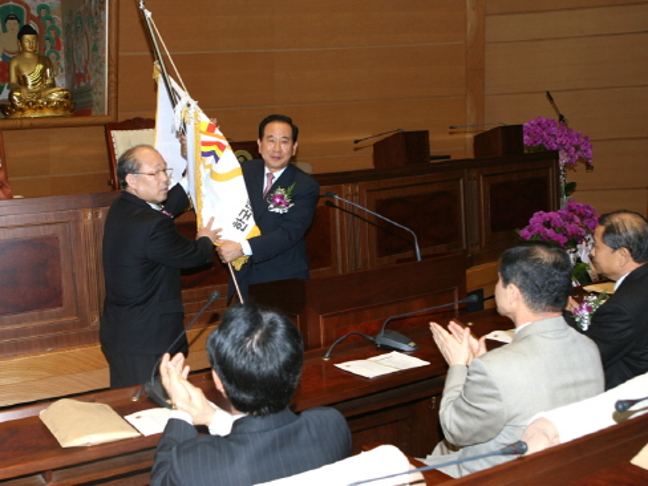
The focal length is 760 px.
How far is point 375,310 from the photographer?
3.02 metres

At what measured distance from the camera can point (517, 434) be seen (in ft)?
6.07

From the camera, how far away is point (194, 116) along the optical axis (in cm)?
336

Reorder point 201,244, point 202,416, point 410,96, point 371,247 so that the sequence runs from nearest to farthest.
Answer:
point 202,416 → point 201,244 → point 371,247 → point 410,96

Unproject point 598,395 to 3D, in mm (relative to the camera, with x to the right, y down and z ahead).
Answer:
(666, 369, 1837)

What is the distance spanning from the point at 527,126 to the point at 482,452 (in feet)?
14.1

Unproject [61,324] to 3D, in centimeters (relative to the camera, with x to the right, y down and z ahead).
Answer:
(-126, 39, 365)

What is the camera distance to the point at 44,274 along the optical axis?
11.8 ft

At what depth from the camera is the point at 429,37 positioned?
22.7 feet

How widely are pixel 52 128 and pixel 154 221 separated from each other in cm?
347

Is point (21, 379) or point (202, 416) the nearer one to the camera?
point (202, 416)

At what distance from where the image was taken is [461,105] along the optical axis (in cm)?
715

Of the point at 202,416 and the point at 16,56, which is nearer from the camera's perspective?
the point at 202,416

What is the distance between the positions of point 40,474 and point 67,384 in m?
1.88

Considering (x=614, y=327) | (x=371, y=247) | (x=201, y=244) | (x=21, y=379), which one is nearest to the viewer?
(x=614, y=327)

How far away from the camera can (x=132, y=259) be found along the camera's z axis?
2812 mm

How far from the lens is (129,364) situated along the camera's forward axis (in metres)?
2.90

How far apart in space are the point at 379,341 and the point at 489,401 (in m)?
0.96

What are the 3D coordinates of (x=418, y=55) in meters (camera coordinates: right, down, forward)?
(0.87, -1.72, 6.91)

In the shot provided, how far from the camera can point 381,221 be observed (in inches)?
186

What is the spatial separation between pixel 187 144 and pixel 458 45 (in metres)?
4.38

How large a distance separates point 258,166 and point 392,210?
151 centimetres

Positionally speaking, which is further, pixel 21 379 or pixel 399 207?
pixel 399 207
